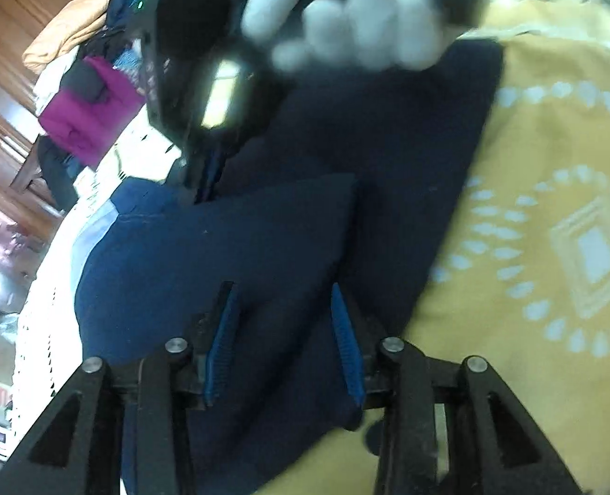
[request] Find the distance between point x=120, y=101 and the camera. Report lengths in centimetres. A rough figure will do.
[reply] 103
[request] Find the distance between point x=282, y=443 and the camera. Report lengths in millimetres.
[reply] 101
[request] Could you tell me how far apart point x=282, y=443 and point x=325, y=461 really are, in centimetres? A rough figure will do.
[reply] 2
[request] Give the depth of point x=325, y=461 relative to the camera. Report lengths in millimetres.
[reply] 95
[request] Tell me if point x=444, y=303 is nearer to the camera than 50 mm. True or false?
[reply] false
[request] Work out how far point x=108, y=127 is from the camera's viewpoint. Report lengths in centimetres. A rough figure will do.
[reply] 103
